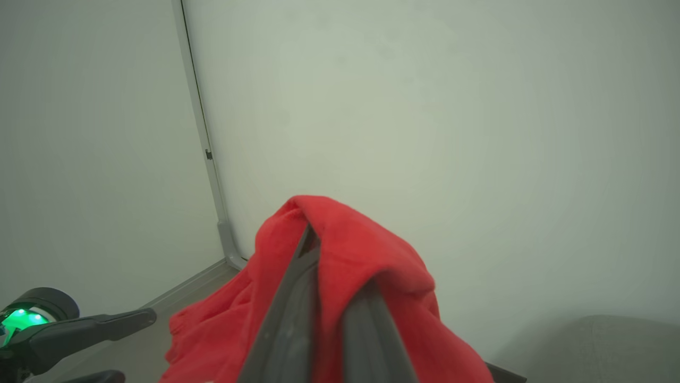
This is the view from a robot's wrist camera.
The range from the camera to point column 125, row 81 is 636 mm.
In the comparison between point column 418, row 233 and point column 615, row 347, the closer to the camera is point column 615, row 347.
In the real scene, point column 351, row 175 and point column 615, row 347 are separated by 552 mm, point to point.
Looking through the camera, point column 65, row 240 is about 597 mm away.
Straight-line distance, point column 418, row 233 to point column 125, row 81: 822 mm.
